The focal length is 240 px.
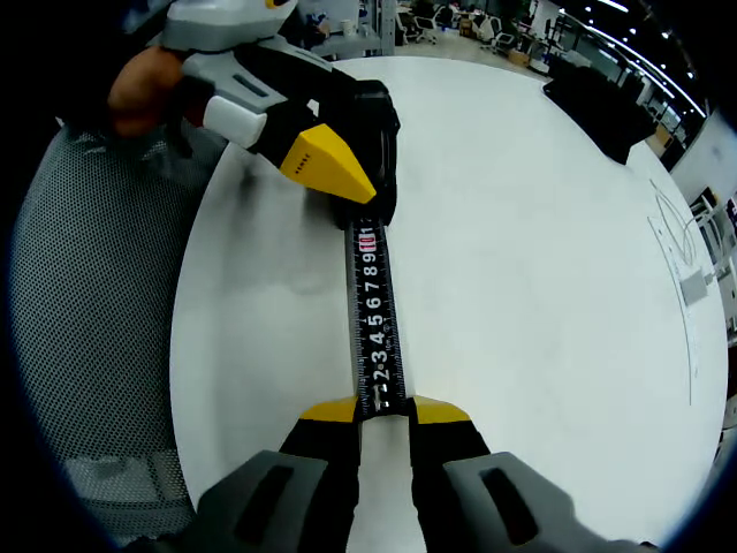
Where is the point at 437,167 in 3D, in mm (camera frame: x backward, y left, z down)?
(-193, -51, -101)

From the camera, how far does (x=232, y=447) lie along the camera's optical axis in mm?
112

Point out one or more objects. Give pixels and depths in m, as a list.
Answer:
- case (374,133): 0.118 m

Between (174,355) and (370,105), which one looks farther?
(174,355)

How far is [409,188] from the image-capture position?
0.601 feet

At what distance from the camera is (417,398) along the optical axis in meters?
0.105

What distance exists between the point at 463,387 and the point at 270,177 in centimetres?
22.7

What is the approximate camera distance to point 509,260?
0.158 meters

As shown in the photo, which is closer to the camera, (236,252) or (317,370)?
(317,370)

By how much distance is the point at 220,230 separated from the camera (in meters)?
0.174

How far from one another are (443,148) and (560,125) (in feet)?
0.879

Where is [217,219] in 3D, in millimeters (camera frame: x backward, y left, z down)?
(-180, 144, -57)

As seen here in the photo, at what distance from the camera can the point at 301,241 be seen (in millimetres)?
166

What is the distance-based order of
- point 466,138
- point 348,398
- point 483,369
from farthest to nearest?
1. point 466,138
2. point 483,369
3. point 348,398

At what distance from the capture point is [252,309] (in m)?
0.148

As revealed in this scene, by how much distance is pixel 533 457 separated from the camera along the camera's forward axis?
10.5 cm

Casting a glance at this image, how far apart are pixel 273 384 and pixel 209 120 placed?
0.496ft

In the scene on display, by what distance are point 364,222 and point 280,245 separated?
64 millimetres
